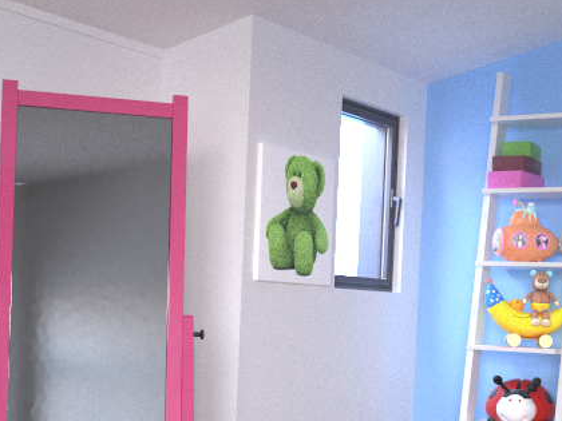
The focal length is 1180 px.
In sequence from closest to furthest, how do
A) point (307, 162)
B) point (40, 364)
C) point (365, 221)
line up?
point (40, 364), point (307, 162), point (365, 221)

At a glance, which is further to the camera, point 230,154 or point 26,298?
point 230,154

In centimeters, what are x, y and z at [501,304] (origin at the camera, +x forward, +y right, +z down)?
(423, 79, 34)

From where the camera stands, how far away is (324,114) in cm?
416

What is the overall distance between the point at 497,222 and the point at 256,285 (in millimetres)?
1212

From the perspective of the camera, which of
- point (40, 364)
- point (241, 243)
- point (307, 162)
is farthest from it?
point (307, 162)

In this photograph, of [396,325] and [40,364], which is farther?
[396,325]

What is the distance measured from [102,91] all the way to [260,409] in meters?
1.13

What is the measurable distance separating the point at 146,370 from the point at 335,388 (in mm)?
1238

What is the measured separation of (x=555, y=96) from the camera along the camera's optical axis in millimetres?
4500

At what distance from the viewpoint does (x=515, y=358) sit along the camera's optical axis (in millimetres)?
4481

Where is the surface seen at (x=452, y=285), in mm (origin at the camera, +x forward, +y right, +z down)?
(4660, 679, 296)

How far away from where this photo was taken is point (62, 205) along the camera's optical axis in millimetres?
3134

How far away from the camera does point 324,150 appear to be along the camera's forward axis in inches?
164

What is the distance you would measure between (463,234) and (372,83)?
0.71 m

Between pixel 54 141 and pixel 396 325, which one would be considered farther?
pixel 396 325

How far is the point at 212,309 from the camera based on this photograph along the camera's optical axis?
3.80 metres

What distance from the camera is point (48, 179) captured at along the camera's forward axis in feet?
10.3

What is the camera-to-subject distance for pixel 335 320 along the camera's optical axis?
4211 millimetres

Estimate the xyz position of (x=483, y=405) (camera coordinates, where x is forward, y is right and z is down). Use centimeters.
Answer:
(453, 79, 76)

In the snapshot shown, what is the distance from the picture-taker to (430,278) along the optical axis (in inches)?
186

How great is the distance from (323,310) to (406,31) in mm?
1011

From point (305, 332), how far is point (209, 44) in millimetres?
1012
